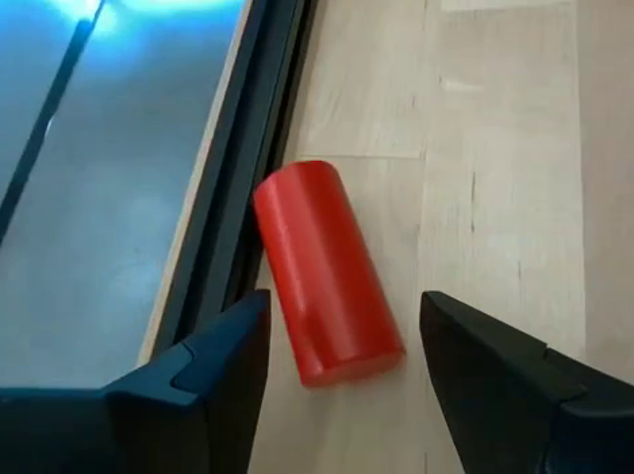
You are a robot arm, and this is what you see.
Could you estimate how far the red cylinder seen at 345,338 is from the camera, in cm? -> 11.1
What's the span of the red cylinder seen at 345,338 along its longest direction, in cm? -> 6.5
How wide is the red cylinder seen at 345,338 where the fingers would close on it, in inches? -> 1.1
